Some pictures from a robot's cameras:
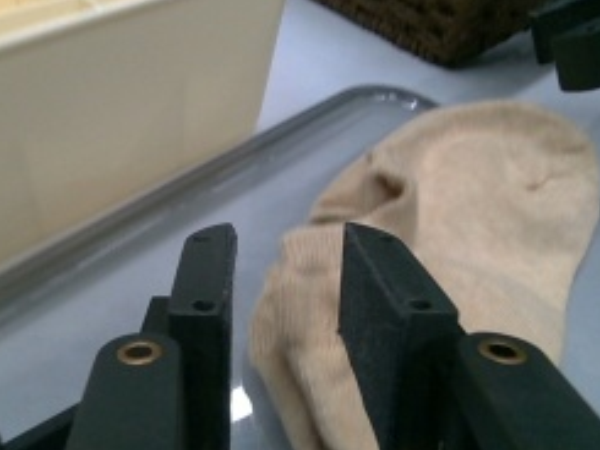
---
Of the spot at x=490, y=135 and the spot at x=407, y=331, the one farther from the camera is the spot at x=490, y=135.
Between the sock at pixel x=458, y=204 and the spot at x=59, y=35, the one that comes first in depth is the spot at x=59, y=35.
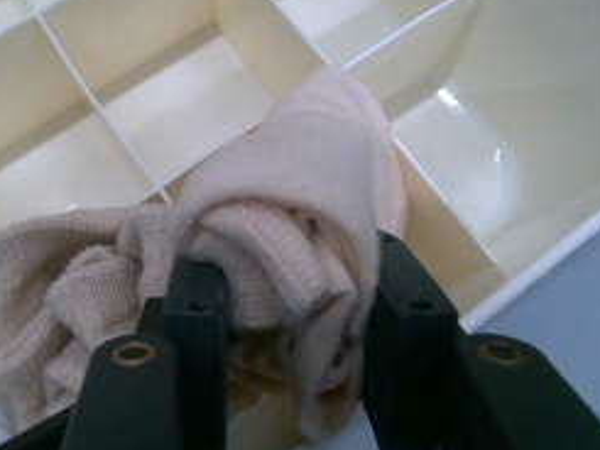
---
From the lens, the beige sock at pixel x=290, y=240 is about 0.081 m away.
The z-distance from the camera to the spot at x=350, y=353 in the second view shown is 0.091 m.
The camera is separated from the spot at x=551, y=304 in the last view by 0.186 m.
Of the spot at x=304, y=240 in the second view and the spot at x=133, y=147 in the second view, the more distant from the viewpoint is the spot at x=133, y=147 in the second view.
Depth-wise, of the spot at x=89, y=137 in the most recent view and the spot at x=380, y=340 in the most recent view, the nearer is the spot at x=380, y=340 in the most recent view.
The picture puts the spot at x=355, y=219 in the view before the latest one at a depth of 0.179 m.
